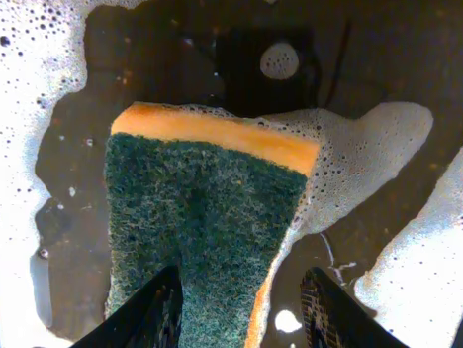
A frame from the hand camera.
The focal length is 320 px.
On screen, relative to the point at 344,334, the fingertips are higher.
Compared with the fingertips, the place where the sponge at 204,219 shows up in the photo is higher.
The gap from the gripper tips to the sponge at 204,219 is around 2.3 centimeters.
